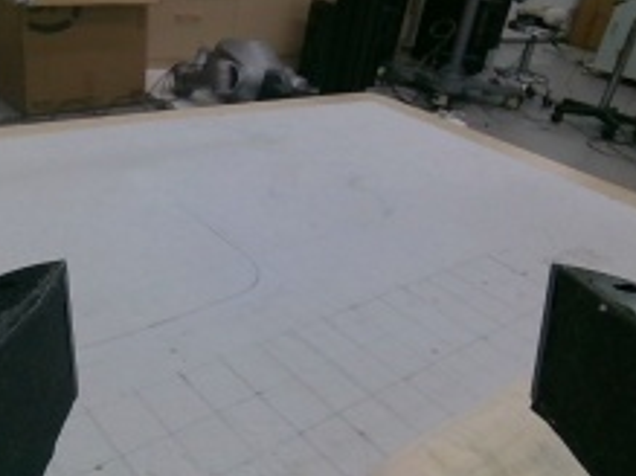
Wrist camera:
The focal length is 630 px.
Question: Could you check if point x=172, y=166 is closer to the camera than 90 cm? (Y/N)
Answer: Y.

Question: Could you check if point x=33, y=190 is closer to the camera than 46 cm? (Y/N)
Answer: Y.

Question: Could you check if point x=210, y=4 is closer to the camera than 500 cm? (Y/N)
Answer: Y.

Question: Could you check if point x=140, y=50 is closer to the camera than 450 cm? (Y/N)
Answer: Y.

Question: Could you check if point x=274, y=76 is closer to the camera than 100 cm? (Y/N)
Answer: N.

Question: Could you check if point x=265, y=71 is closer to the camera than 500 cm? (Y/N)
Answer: Y.

